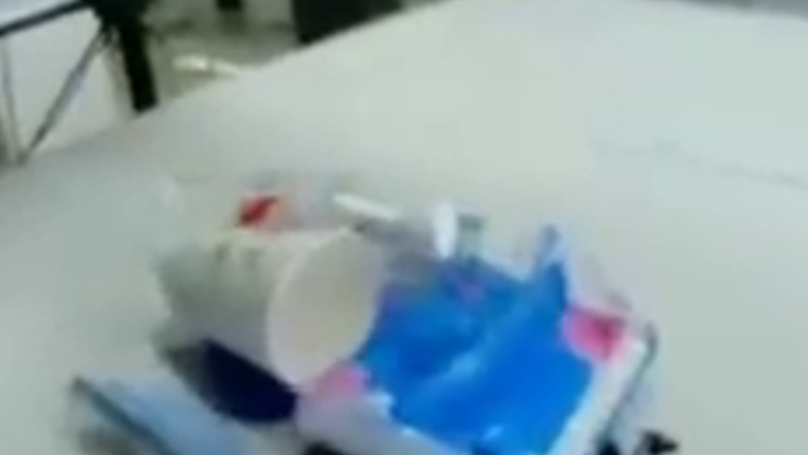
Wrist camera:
Grasp planning: width of the white paper cup @ [281, 295]?
Answer: Something like 5.9 cm.
How far into the scene is the white paper cup @ [281, 295], counting from the camera?
Answer: Roughly 29.3 cm from the viewpoint.
What's your best estimate of how long the white paper cup @ [281, 295] is?
Answer: Probably 9.5 cm.
